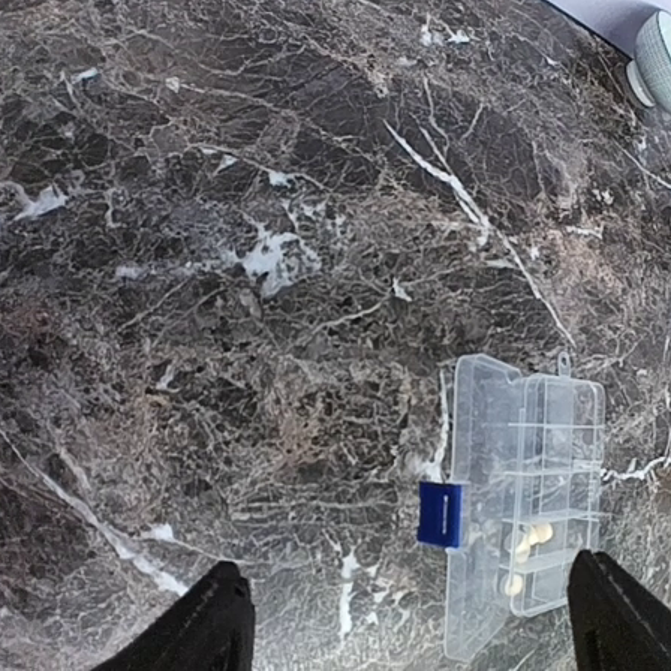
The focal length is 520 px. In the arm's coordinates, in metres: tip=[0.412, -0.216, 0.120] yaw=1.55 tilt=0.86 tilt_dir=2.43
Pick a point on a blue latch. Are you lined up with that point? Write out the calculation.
Blue latch: at (439, 520)
Where the gripper would land if it went straight down: (243, 508)
Gap right in the image: about 0.065 m
Gap up in the image: about -0.005 m
Image right, in the arm's axes = (cos(yaw), sin(yaw)) = (cos(1.55), sin(1.55)) = (0.021, 1.000)
Image up, in the arm's axes = (-sin(yaw), cos(yaw)) = (-1.000, 0.021)
Move = gap right * image right + gap up * image up = 0.065 * (0.021, 1.000) + (-0.005) * (-1.000, 0.021) = (0.006, 0.065) m
Target = tip + move = (0.412, -0.216) + (0.006, 0.065) = (0.418, -0.151) m
Distance to move = sqrt(0.006^2 + 0.065^2) = 0.065 m
Lined up (within 0.02 m)? 0.065 >= 0.02, so no
